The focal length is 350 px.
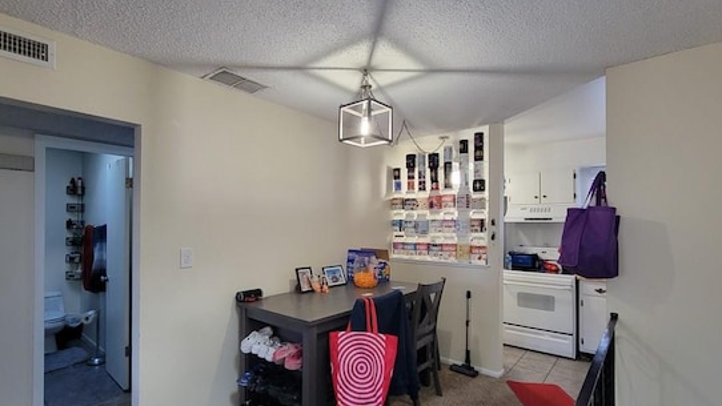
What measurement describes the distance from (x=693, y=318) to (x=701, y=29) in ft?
4.92

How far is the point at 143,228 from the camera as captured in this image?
1952mm

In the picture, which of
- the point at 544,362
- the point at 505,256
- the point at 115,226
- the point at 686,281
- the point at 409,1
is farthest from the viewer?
the point at 505,256

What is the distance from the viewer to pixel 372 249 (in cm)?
368

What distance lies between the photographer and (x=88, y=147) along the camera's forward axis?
266 centimetres

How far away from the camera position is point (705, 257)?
6.53 ft

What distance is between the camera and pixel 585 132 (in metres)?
3.96

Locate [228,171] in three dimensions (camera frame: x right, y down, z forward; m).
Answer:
(-0.95, -0.22, 2.42)

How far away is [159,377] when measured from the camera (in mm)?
1974

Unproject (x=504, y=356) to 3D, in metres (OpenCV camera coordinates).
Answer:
(1.54, 1.67, 3.81)

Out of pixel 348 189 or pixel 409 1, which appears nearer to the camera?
pixel 409 1

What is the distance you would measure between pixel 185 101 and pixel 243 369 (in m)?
1.88

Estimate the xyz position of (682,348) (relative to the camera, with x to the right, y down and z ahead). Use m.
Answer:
(1.78, 0.81, 2.02)

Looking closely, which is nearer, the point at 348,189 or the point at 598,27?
the point at 598,27

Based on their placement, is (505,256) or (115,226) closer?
(115,226)

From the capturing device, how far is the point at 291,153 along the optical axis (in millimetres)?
2911

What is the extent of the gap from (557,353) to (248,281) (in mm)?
3400

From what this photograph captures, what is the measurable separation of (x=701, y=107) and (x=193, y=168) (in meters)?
2.96

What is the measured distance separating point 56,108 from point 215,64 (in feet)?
2.78

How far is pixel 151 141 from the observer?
6.65 ft

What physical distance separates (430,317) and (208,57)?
2.47 m

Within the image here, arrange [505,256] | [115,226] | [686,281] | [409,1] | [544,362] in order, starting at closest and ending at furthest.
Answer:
[409,1] < [686,281] < [115,226] < [544,362] < [505,256]

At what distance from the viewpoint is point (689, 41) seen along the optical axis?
1976 millimetres
